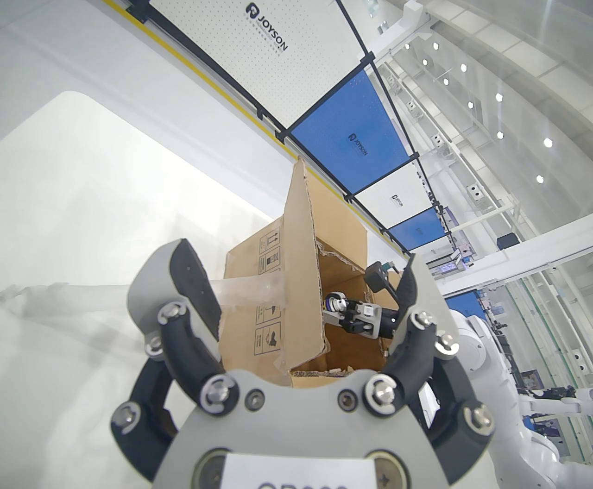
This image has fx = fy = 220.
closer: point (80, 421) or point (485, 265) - point (80, 421)
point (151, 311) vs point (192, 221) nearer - point (151, 311)
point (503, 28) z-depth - 160 inches
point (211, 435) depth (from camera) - 2 inches
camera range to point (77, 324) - 9 inches
